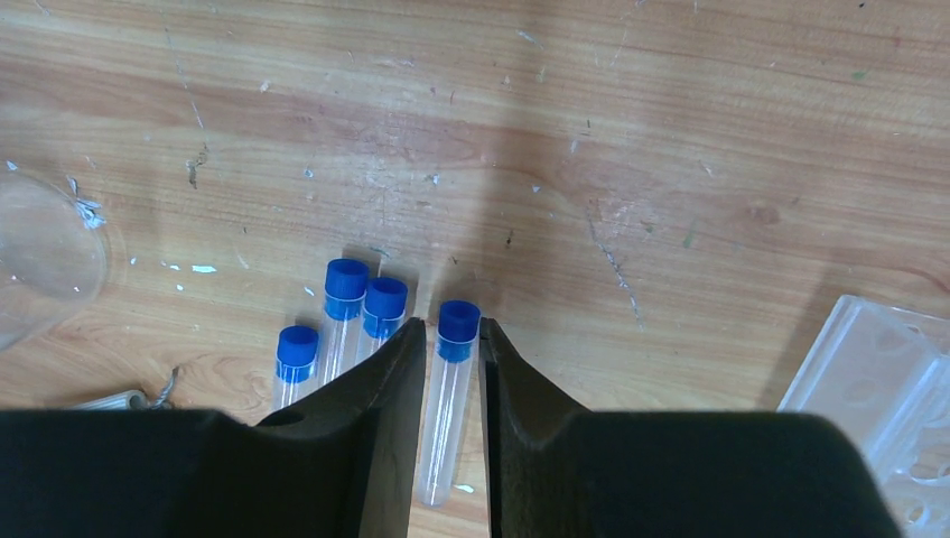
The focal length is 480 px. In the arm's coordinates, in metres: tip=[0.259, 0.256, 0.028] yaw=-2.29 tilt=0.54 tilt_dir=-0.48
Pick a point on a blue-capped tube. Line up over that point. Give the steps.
Blue-capped tube: at (459, 314)
Going straight down, the gripper lands at: (451, 329)
Error right in the image ≈ 0.002 m
Error up in the image ≈ 0.003 m
Image right, in the arm's axes = (cos(yaw), sin(yaw)) = (cos(-2.29), sin(-2.29)) = (-0.659, -0.752)
Image up, in the arm's axes = (-sin(yaw), cos(yaw)) = (0.752, -0.659)
Move = error right × image right + error up × image up = 0.002 × (-0.659, -0.752) + 0.003 × (0.752, -0.659) = (0.001, -0.003) m
Goal = tip + move = (0.259, 0.256) + (0.001, -0.003) = (0.260, 0.253) m
Length of the move = √(0.001² + (-0.003)²) = 0.003 m
Lined up before the move (within 0.02 m)? 0.003 < 0.02, so yes
